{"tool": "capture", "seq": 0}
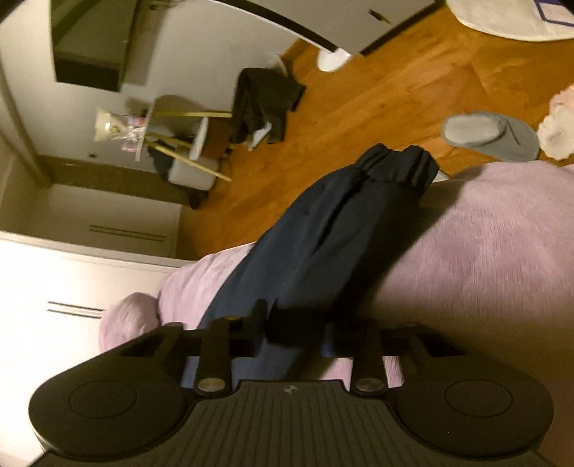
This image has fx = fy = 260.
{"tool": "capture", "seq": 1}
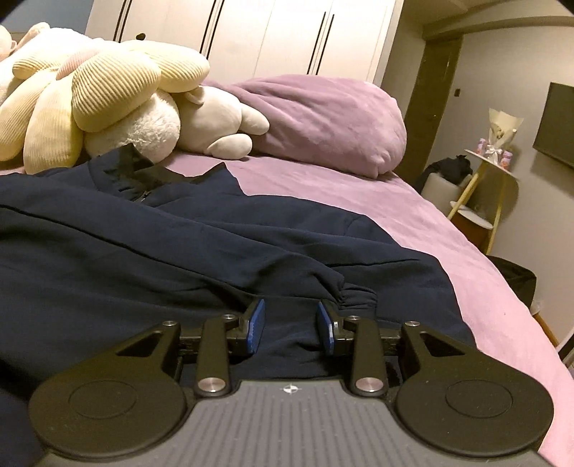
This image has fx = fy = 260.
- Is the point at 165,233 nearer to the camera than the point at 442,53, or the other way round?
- The point at 165,233 is nearer.
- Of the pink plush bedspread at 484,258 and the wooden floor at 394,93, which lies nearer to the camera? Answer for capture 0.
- The pink plush bedspread, it seems.
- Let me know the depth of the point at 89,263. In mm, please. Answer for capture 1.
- Close to 115 mm.
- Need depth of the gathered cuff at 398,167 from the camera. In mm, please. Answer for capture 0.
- 127 mm from the camera.
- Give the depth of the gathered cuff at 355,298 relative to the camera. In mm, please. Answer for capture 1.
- Maybe 148 mm.
